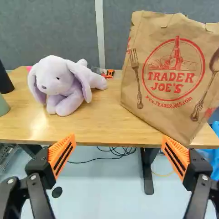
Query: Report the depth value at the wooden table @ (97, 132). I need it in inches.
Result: 14.4in
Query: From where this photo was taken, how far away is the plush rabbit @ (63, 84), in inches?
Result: 13.9in
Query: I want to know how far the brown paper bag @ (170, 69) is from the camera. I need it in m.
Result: 0.338m
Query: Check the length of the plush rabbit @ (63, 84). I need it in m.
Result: 0.268m
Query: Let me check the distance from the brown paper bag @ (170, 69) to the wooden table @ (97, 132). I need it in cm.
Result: 31.0cm
